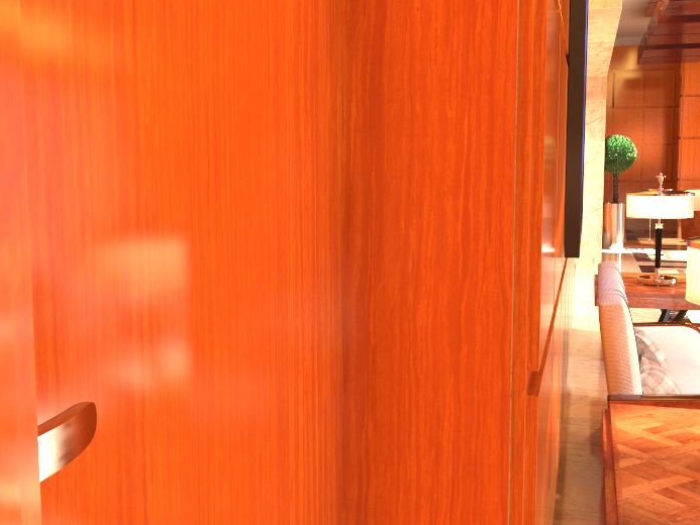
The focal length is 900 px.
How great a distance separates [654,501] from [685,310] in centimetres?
421

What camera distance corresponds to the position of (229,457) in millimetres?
1201

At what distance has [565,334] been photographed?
420cm

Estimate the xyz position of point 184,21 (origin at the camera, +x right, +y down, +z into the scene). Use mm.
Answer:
(-192, -279, 1031)

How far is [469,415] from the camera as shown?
5.61 ft

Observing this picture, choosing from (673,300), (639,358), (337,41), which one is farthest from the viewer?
(673,300)

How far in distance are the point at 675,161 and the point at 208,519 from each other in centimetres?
2001

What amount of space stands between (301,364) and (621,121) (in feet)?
64.2

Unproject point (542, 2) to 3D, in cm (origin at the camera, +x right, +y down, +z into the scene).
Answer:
(36, -48, 167)

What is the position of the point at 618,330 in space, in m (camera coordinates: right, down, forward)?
(1.07, 0.27, 3.61)

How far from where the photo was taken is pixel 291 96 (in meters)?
1.41

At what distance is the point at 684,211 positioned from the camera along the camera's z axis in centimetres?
634

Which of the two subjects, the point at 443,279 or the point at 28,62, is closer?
the point at 28,62

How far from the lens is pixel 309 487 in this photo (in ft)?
5.14

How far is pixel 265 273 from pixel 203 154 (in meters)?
0.27

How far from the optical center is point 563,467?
4437 millimetres

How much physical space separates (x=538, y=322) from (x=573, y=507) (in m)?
2.47

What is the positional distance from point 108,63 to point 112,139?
7cm

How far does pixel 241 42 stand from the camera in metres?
1.21

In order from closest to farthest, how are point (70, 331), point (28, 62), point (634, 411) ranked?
point (28, 62)
point (70, 331)
point (634, 411)

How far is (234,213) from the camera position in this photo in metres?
1.20

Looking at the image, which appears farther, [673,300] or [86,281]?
[673,300]

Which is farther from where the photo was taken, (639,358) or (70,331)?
(639,358)
